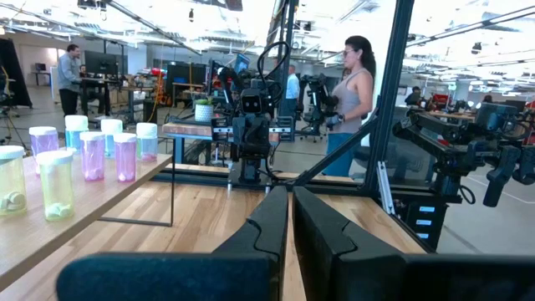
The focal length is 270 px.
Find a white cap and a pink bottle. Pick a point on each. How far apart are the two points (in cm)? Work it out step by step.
White cap: pixel (54, 157), depth ≈ 24.7 cm
Pink bottle: pixel (123, 138), depth ≈ 33.8 cm
Gap in the image plane ≈ 2.7 cm
Depth gap = 33.8 - 24.7 = 9.1 cm
Total distance = √(gap in the image plane² + depth gap²) = √(2.7² + 9.1²) = 9.5 cm
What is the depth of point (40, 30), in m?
4.185
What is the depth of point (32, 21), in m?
4.146
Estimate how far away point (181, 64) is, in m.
4.368
